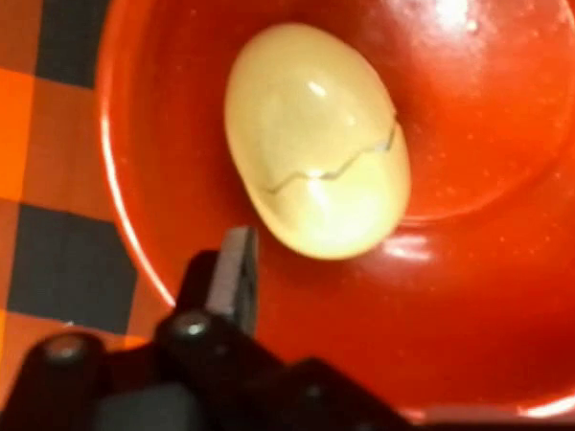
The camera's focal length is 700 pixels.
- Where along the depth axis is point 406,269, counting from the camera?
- about 219 mm
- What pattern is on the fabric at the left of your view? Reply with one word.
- Checked
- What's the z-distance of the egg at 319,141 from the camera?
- about 169 mm
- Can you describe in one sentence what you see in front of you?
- A cream-coloured toy egg with a zigzag crack line rests in a shiny red bowl on a checked cloth, with part of my dark gripper in view at the bottom.
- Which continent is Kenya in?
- Kenya is in Africa.
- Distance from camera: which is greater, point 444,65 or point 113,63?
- point 444,65
